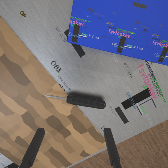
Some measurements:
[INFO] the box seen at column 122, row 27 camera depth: 133 millimetres
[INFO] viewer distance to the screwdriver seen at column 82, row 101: 208 millimetres
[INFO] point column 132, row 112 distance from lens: 242 millimetres
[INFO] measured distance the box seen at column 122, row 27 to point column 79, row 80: 111 millimetres
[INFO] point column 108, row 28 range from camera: 133 millimetres
